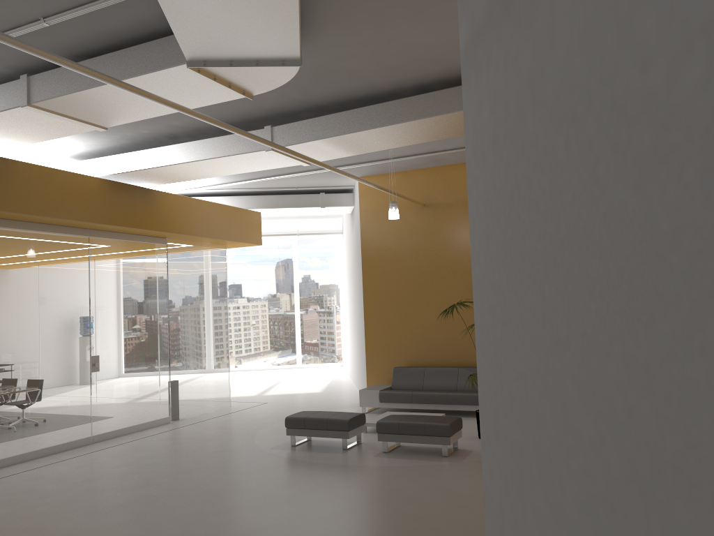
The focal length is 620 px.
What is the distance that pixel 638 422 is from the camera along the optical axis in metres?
2.16

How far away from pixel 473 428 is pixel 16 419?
21.1ft

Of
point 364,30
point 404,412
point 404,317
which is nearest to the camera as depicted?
point 364,30

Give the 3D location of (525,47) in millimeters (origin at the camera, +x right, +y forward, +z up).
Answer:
(845, 3102, 1107)

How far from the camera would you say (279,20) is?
186 inches

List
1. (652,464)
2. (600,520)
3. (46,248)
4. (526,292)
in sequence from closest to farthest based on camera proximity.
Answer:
(652,464)
(600,520)
(526,292)
(46,248)

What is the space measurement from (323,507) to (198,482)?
1811 millimetres

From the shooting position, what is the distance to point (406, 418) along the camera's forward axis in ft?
26.6

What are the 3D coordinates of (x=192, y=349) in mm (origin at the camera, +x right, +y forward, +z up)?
(-3077, 11588, -1522)

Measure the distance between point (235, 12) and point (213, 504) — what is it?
4559mm

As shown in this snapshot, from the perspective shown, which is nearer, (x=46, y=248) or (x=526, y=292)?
(x=526, y=292)

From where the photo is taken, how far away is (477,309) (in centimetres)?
414

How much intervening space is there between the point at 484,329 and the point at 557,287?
1222 millimetres

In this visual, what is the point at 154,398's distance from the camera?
1063cm

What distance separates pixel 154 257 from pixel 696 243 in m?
10.1

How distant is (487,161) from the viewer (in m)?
3.79

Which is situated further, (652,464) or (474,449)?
(474,449)

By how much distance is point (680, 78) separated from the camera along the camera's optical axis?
1.85 m

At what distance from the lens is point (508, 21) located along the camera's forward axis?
3.33m

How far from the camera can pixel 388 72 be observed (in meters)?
6.90

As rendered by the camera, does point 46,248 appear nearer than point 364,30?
No

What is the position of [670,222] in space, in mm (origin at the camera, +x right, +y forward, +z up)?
(980, 1933, 143)

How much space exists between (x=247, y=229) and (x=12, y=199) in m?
5.15
